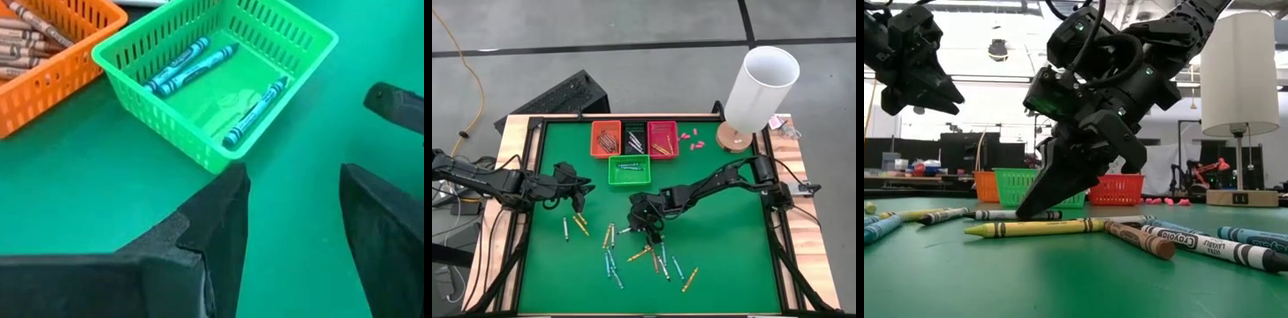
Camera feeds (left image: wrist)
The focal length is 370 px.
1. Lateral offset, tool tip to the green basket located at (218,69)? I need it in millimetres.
Estimate: 47 millimetres to the left.
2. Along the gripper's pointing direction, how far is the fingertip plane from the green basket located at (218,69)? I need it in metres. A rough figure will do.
I'd say 0.21 metres.
